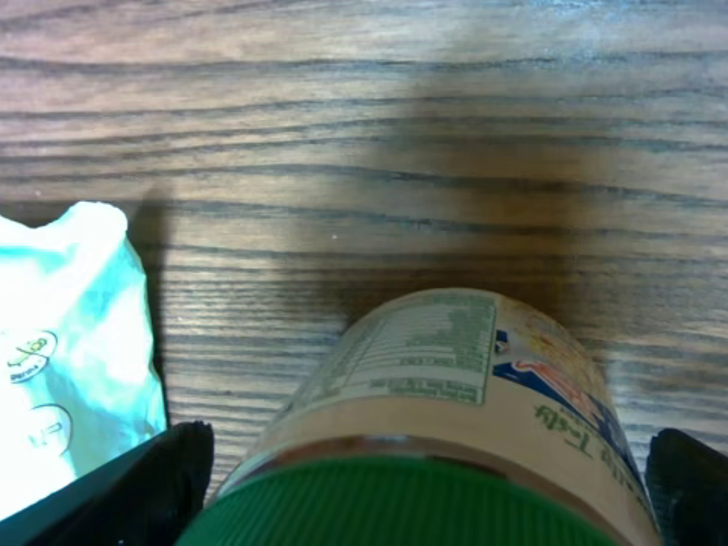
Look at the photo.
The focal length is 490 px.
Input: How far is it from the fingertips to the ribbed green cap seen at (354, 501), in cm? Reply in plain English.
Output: From the fingertips, the distance to the ribbed green cap seen at (354, 501) comes to 4.3 cm.
